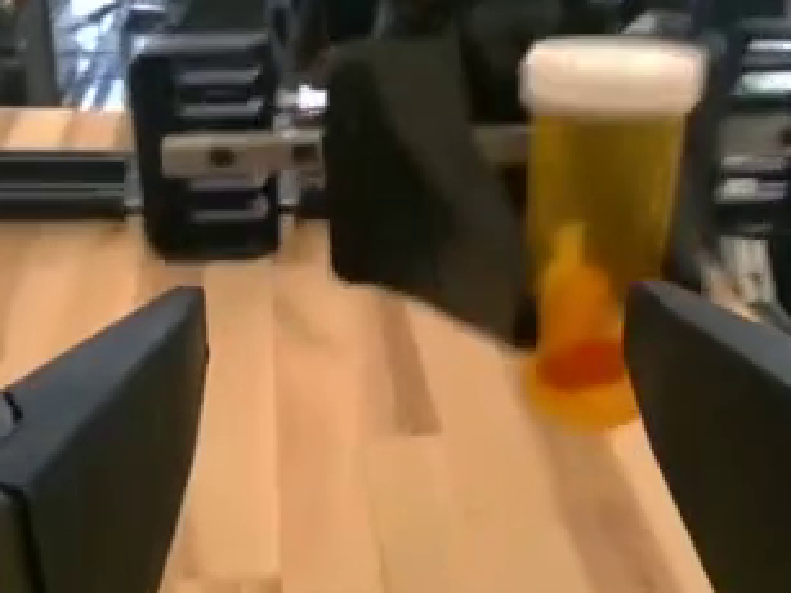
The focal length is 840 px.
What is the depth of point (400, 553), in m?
0.379
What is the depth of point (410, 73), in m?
0.180
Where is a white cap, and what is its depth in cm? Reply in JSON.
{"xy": [591, 76], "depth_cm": 12.1}
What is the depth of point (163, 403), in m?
0.086
